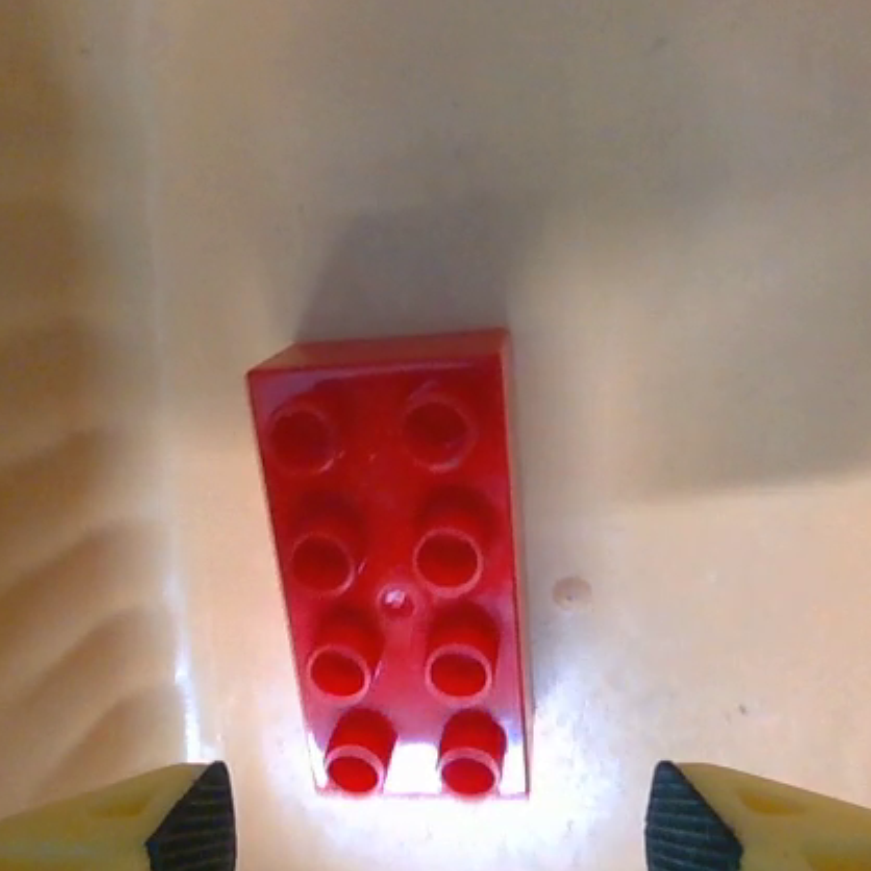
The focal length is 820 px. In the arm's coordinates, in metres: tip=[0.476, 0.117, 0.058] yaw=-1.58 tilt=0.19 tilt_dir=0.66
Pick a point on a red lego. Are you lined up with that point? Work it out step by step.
Red lego: at (394, 565)
Where the gripper would land: (454, 715)
Error right in the picture ~ -0.008 m
Error up in the picture ~ 0.021 m
Picture right, in the arm's axes = (cos(yaw), sin(yaw)) = (cos(-1.58), sin(-1.58)) = (-0.009, -1.000)
Picture up, in the arm's axes = (-sin(yaw), cos(yaw)) = (1.000, -0.009)
Move = error right * picture right + error up * picture up = -0.008 * (-0.009, -1.000) + 0.021 * (1.000, -0.009) = (0.021, 0.008) m
New position = tip + move = (0.476, 0.117) + (0.021, 0.008) = (0.497, 0.125) m
Distance to move = sqrt(0.021**2 + 0.008**2) = 0.022 m
Lined up (within 0.02 m)? 0.022 >= 0.02, so no
